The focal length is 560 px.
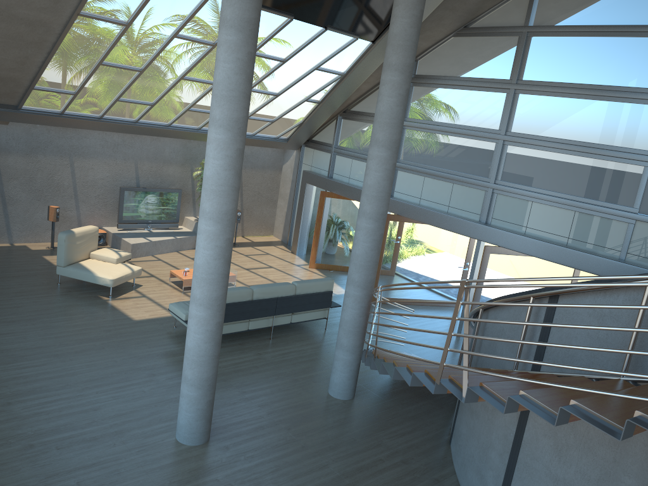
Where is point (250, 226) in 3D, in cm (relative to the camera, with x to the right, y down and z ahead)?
(-214, -49, 1645)

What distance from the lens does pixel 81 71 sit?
9.79 m

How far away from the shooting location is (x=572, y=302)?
15.2 ft

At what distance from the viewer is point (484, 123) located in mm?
10418

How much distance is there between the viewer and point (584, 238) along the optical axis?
9.16m

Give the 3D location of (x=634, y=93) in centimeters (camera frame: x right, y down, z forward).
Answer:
(470, -225, 849)

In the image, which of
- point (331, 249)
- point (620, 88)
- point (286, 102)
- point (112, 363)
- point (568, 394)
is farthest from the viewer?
point (331, 249)

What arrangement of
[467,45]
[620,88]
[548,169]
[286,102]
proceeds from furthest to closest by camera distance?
[286,102]
[467,45]
[548,169]
[620,88]

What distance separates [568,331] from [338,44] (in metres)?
7.50

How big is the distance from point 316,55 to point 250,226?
6826mm

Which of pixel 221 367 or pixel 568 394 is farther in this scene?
pixel 221 367

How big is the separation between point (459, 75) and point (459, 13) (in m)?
1.14

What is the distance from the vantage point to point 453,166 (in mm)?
10979

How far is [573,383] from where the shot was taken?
4.04 metres

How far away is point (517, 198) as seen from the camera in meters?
9.95

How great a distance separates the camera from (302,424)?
22.9ft

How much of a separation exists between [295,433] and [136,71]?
275 inches

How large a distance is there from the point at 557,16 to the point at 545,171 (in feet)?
8.40

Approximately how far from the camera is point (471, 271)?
10657mm

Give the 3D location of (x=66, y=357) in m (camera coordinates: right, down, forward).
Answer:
(-3.54, 1.58, 7.70)

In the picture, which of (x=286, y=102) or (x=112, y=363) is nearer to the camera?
(x=112, y=363)

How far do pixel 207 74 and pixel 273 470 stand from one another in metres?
7.52

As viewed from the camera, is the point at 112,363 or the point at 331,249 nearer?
the point at 112,363
